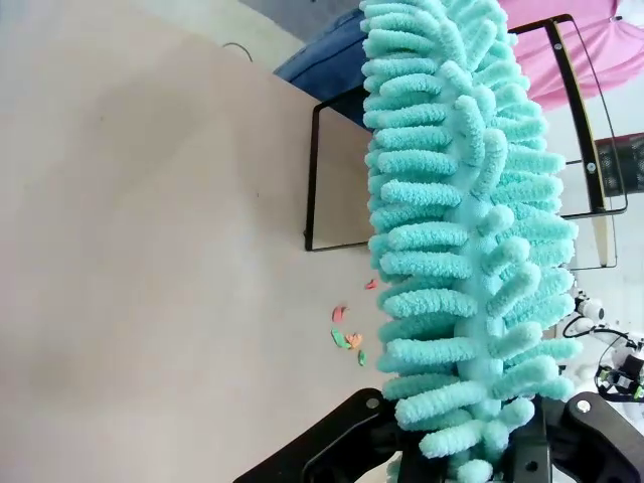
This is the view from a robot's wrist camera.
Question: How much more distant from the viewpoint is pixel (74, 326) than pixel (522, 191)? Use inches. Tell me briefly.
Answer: Behind pixel (522, 191), at a greater camera distance, sits pixel (74, 326), by 6.9 inches.

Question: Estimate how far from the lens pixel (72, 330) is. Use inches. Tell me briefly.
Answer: The distance between the lens and pixel (72, 330) is 11.0 inches.

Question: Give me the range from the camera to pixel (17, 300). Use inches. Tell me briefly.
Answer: From the viewpoint of this photo, pixel (17, 300) is 8.9 inches away.

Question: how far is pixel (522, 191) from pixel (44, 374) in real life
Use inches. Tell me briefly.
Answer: The straight-line distance between pixel (44, 374) and pixel (522, 191) is 14.3 inches.

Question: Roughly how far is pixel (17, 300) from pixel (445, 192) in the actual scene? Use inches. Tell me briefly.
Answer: distance from pixel (17, 300) to pixel (445, 192) is roughly 12.9 inches

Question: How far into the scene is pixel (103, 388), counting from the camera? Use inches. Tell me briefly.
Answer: Pixel (103, 388) sits 11.7 inches from the camera.

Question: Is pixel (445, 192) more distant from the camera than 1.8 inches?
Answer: yes

